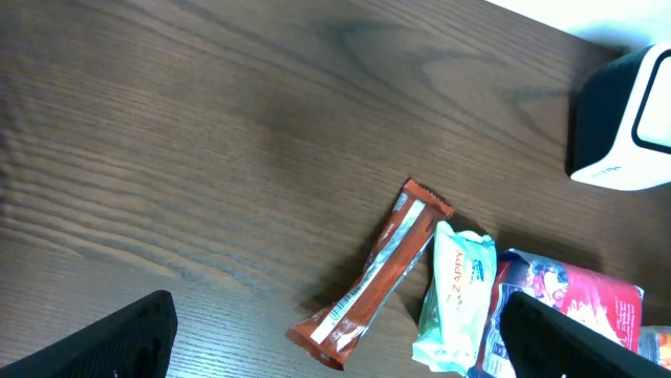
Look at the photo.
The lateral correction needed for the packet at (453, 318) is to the right.
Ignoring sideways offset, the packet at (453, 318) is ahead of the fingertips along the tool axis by 12 centimeters.
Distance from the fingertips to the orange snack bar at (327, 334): 18 centimeters.
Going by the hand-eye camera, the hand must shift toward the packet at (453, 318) down.
